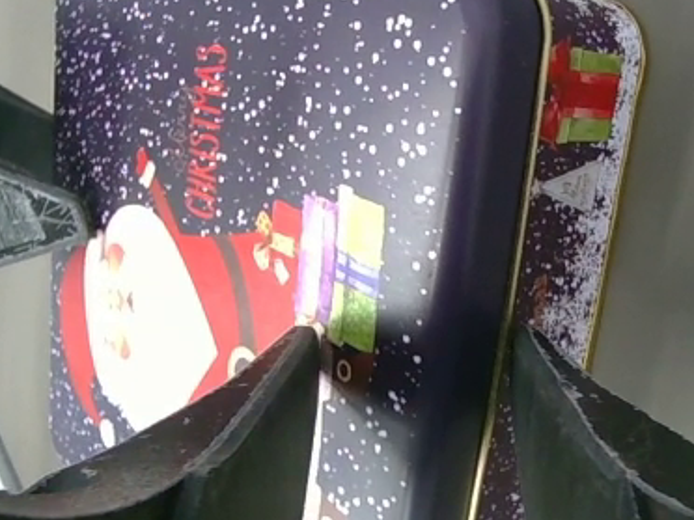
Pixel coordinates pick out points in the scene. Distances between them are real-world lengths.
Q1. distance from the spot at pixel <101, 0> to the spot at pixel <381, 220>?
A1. 122 millimetres

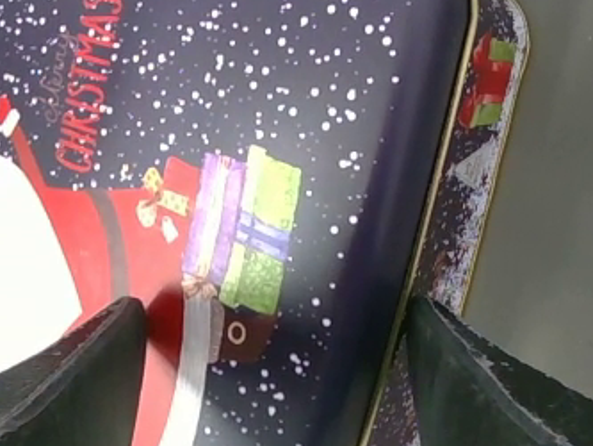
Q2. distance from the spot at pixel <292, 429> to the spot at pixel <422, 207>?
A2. 49 millimetres

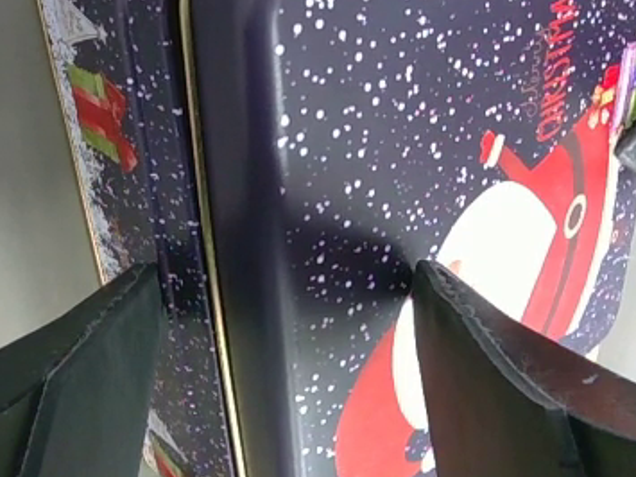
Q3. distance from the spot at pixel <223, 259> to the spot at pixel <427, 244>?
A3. 49 millimetres

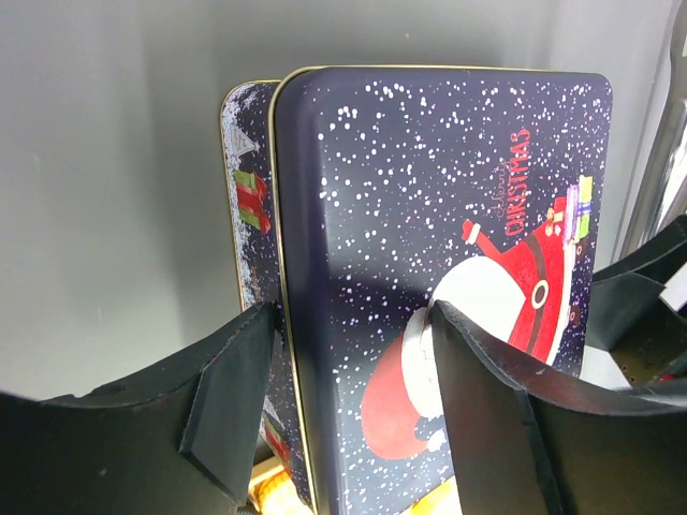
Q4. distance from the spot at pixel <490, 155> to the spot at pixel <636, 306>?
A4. 189 millimetres

